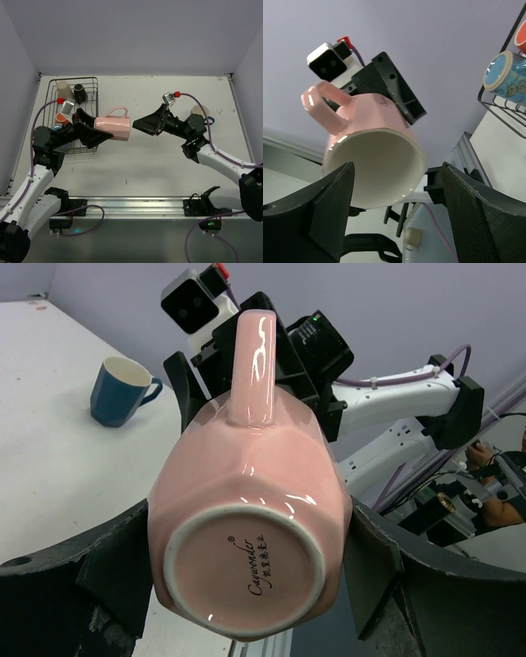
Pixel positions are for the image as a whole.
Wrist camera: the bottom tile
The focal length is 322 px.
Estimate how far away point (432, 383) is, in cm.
43.8
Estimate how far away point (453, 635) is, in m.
0.060
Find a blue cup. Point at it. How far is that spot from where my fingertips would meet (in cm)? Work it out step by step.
Where the fingertips would meet: pixel (250, 515), depth ≈ 14.8 cm
Blue cup: pixel (119, 390), depth ≈ 52.9 cm
Ahead = object depth − fingertip depth = 52.9 − 14.8 = 38.1 cm
Right of the fingertips ≈ -23.9 cm
Down from the fingertips ≈ -14.4 cm
Total distance = √(ahead² + right² + down²) = √(38.1² + (-23.9)² + (-14.4)²) = 47.2 cm
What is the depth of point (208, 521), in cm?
8.4
